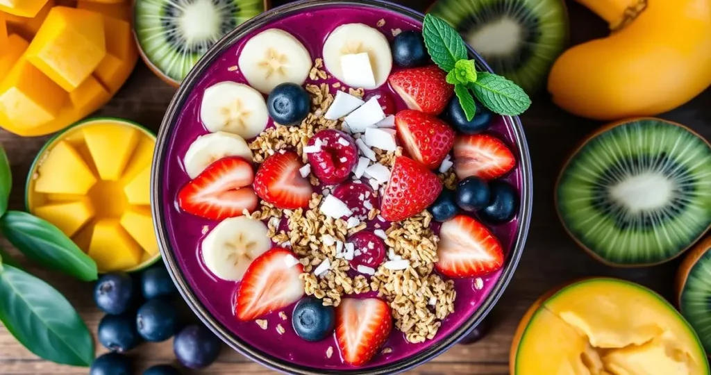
Report the depth value at the point at <517, 214>. Report lengths in millimeters.
roughly 406 mm

camera to the banana slice seen at <274, 60> distance pls
Report lengths in millimeters.
roughly 405 mm

Between the mango half seen at <98, 191> and the whole strawberry seen at <423, 88>, how far is it in millimeters?
roughly 184 mm

Seen from the camera, which is farther off, the mint sprig or the mango half seen at <98, 191>?
the mango half

distance the strawberry half seen at <219, 190> and the diced mango seen at <68, 46>
Report lengths in millimeters.
roughly 105 mm

How much distance separates the camera from the whole strawberry seen at <423, 88> in millimeters?
roughly 394 mm

Does the point at <87, 137> or the strawberry half seen at <219, 190> sit farther from the camera?
the point at <87, 137>

